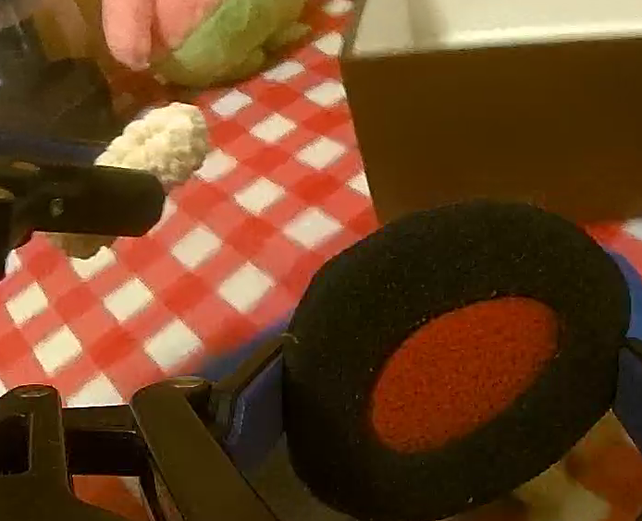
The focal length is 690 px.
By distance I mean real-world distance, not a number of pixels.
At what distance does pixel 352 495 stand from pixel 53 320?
1.067 ft

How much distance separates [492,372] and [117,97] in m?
0.531

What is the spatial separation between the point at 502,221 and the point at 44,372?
0.322m

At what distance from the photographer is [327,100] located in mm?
516

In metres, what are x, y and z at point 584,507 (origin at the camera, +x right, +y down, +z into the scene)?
(0.102, 0.103, 0.255)

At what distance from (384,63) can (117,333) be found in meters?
0.216

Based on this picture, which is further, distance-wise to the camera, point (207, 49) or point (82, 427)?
point (207, 49)

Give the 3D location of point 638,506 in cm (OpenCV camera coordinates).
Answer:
(12.3, 10.4, 24.8)

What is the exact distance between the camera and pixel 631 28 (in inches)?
19.63

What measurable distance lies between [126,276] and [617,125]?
0.301m

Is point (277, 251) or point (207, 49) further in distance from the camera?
point (207, 49)

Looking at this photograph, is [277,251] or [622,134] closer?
[622,134]

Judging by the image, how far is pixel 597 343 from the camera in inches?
5.49

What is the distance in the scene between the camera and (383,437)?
0.141 metres

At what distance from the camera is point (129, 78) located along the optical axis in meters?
0.618

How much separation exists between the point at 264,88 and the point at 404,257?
17.04 inches

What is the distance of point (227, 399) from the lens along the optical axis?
0.379ft

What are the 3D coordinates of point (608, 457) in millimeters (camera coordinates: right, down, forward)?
(117, 86, 266)

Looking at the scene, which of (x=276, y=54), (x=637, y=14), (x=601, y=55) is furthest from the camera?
(x=276, y=54)

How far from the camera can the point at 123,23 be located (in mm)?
487

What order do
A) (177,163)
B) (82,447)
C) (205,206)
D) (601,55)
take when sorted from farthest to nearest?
(205,206), (601,55), (177,163), (82,447)

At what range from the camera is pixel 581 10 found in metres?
0.505

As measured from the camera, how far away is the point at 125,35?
0.489 m
